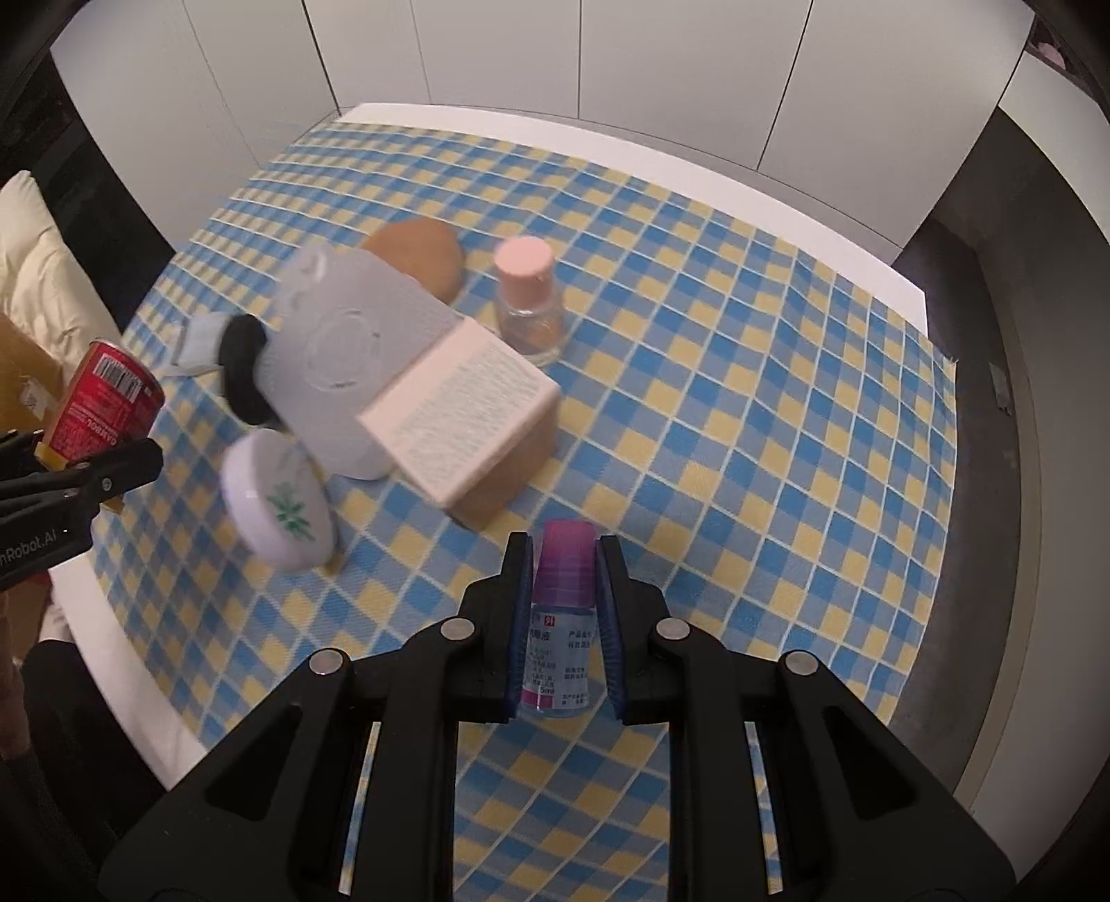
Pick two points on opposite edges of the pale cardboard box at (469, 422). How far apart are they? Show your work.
Physical size ≈ 5.0 cm
Edge pixels: (412, 480), (529, 363)
Size in the image = √((529 − 412)² + (480 − 363)²) = 165 px
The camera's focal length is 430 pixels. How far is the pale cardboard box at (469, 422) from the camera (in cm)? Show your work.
Depth = focal length × physical size ÷ size in the image = 430 × 5.0 ÷ 165 = 13.0 cm
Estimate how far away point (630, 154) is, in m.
0.249
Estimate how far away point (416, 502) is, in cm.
16.7
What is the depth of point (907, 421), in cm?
17.6
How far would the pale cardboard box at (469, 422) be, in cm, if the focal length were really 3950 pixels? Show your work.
Depth = focal length × physical size ÷ size in the image = 3950 × 5.0 ÷ 165 = 119.7 cm
